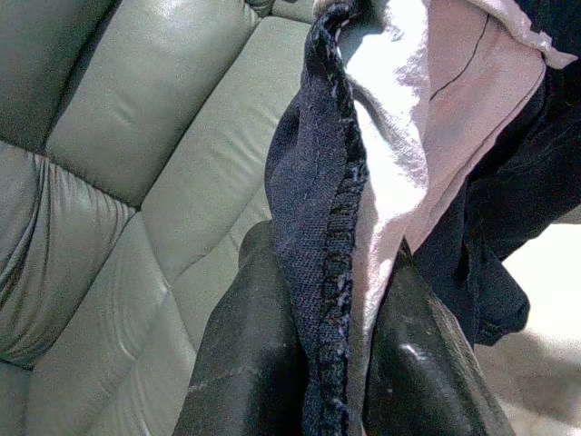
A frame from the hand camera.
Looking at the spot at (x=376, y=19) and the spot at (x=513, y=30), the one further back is the spot at (x=513, y=30).
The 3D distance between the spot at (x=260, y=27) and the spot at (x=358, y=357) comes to 81.4 centimetres.
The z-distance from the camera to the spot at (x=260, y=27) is 75.6 centimetres.
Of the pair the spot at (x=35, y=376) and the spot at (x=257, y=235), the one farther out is the spot at (x=35, y=376).
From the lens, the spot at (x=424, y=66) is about 6.5 centimetres away.
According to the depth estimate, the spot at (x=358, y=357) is 6.1 centimetres from the camera.
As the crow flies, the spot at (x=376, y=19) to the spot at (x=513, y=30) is 6.3 centimetres.
